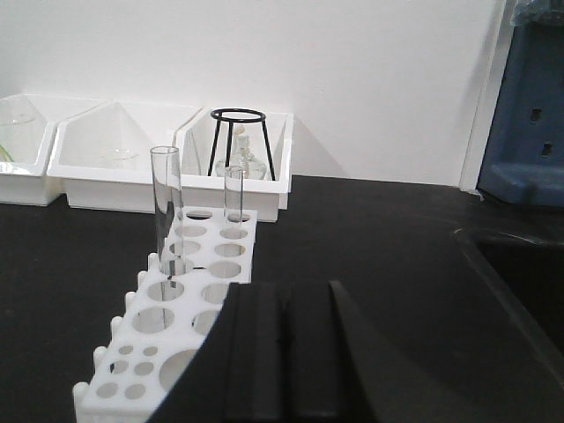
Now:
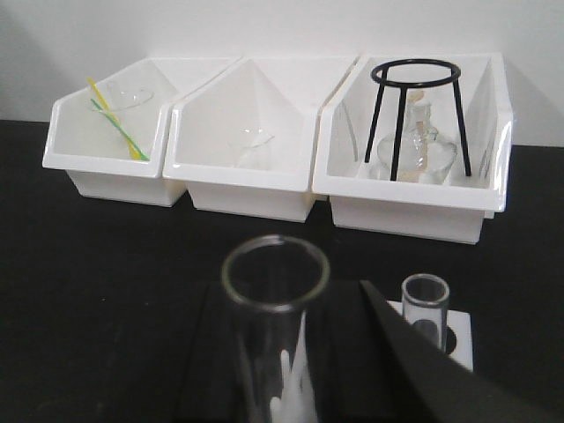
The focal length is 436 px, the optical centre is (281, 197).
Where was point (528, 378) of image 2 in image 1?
[297, 275]
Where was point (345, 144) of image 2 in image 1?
[192, 159]
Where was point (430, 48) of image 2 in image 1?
[250, 106]
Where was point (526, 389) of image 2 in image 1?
[296, 279]
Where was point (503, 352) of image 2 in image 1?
[286, 266]
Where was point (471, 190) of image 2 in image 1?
[270, 181]
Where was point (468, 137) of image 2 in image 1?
[275, 164]
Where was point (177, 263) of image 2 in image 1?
[59, 237]
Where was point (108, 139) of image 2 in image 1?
out of view
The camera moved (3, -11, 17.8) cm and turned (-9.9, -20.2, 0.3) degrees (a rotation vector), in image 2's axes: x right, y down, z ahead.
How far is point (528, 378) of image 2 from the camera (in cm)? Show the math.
Match in image 1: (297, 275)
Lens distortion: small
Corrected for the turn = (297, 275) rotated by (9.9, 20.2, -0.3) degrees = (459, 201)
Shift in y = 201 - 378 = -177 px
Pixels from centre = 201 - 197 = 4 px
Depth = (focal length * move down - pixels from centre * move ahead) / shift = (436 * (-11) - 4 * 17.8) / (-177) = (-4796 - 71.2) / (-177) = -4867.2 / (-177) = 27.5 cm
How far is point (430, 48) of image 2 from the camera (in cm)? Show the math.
Match in image 1: (250, 106)
Lens distortion: small
Corrected for the turn = (250, 106) rotated by (9.9, 20.2, -0.3) degrees = (409, 17)
Shift in y = 17 - 48 = -31 px
Pixels from centre = 17 - 197 = -180 px
Depth = (focal length * move down - pixels from centre * move ahead) / shift = (436 * (-11) - (-180) * 17.8) / (-31) = (-4796 - (-3204)) / (-31) = -1592 / (-31) = 51.4 cm
